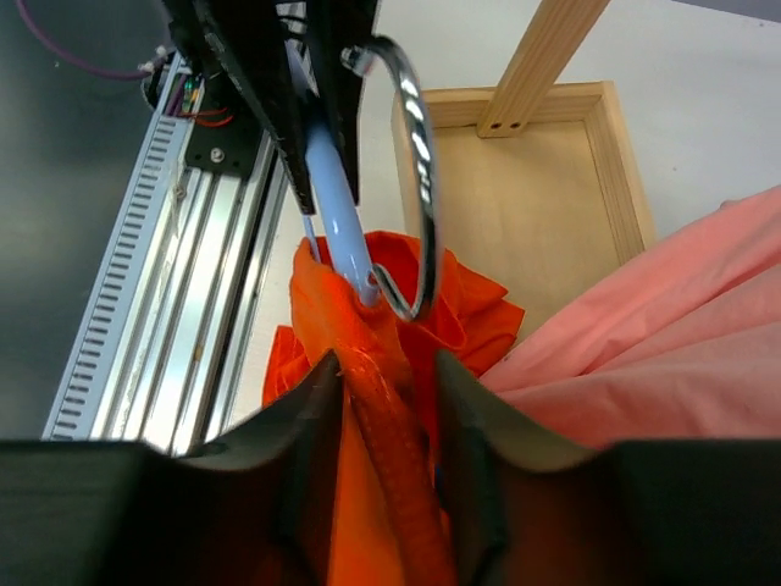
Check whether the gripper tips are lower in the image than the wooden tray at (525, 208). yes
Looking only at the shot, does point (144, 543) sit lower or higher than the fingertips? lower
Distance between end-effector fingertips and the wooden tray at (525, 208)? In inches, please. 16.1 inches
